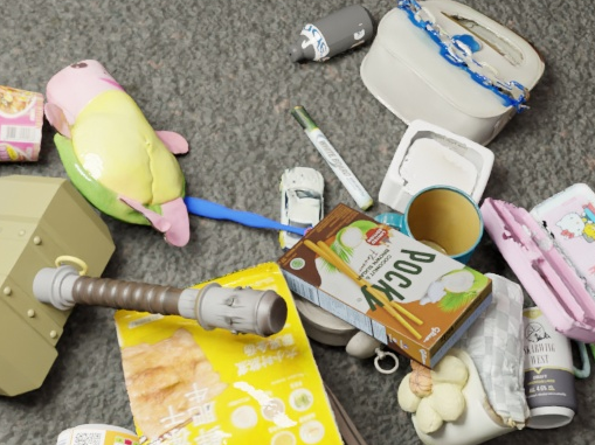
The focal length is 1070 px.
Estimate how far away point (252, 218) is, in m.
1.104
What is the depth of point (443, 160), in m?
1.141
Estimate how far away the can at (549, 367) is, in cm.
110.6
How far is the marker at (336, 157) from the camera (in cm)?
119.1
